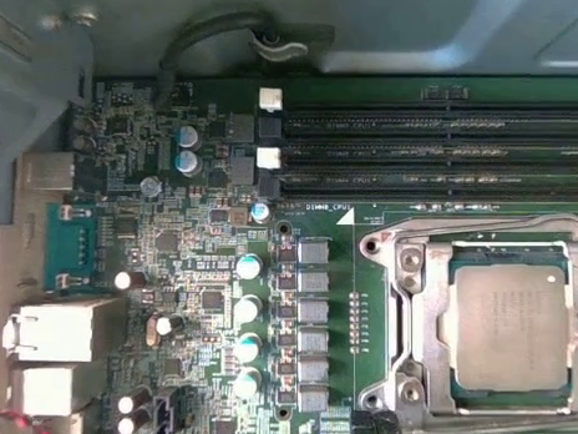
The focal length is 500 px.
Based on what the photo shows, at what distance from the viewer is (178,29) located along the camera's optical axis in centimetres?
15.1

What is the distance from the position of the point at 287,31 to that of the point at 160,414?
133 millimetres

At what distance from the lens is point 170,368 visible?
181 millimetres

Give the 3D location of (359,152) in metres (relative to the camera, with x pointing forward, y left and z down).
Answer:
(0.179, -0.026, -0.023)

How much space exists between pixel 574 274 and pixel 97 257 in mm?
170

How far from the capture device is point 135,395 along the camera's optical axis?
17.3cm

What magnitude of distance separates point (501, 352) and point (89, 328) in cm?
13.5

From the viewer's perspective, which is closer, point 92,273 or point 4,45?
point 4,45

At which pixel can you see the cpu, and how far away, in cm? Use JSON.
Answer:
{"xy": [511, 327], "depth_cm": 16.7}

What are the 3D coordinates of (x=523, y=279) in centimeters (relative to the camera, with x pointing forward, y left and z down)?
(16.7, -8.1, 2.2)

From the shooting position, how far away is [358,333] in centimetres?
17.8

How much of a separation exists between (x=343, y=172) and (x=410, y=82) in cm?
4.2

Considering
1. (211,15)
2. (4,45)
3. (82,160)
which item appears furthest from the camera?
(82,160)

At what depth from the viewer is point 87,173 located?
173mm

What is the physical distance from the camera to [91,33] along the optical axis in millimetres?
148

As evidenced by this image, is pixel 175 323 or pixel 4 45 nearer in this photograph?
pixel 4 45

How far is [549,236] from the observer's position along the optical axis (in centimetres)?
17.2

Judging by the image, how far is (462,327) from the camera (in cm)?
16.8
